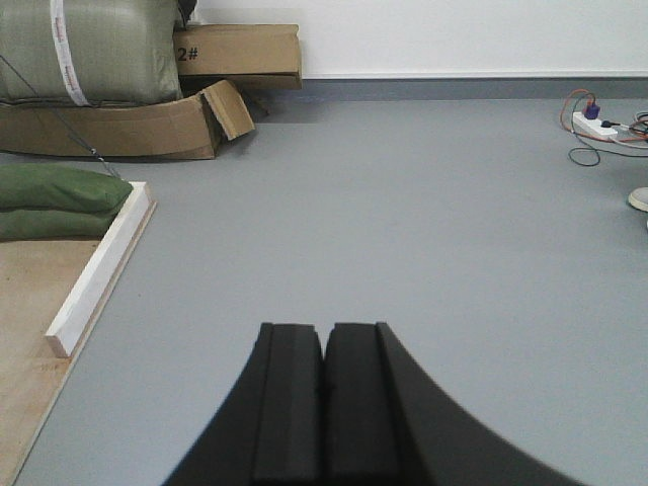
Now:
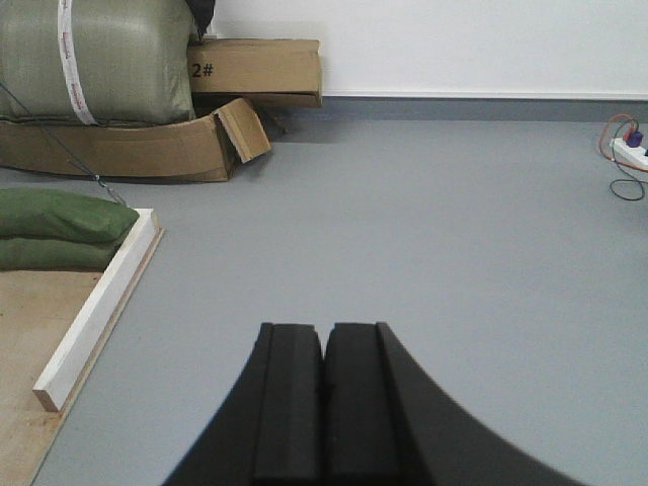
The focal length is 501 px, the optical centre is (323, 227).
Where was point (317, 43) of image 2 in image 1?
[296, 27]
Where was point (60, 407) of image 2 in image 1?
[69, 353]
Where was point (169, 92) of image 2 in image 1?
[157, 73]
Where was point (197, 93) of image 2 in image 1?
[183, 76]
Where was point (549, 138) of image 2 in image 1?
[515, 113]
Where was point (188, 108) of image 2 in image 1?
[176, 88]
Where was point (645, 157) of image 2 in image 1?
[601, 128]
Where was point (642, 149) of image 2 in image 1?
[599, 121]
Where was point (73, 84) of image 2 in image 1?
[66, 67]
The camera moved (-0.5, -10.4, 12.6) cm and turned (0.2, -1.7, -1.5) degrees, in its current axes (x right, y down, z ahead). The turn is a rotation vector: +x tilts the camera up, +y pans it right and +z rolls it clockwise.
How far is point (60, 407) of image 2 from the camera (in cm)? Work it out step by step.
Same point in image 1: (69, 353)
Lens distortion: small
Without the rotation = (69, 353) rotated by (-0.2, 1.7, 1.5) degrees = (84, 347)
Disparity in y = 347 - 407 = -60 px
Pixels from centre = 347 - 227 = 120 px
Depth = (focal length * move down - pixels from centre * move ahead) / disparity = (501 * (-10.4) - 120 * 12.6) / (-60) = (-5210.4 - 1512) / (-60) = -6722.4 / (-60) = 112.0 cm
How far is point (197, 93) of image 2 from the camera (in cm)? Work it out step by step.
Same point in image 1: (183, 76)
Lens distortion: small
Without the rotation = (183, 76) rotated by (-0.2, 1.7, 1.5) degrees = (203, 76)
Disparity in y = 76 - 93 = -17 px
Pixels from centre = 76 - 227 = -151 px
Depth = (focal length * move down - pixels from centre * move ahead) / disparity = (501 * (-10.4) - (-151) * 12.6) / (-17) = (-5210.4 - (-1902.6)) / (-17) = -3307.8 / (-17) = 194.6 cm
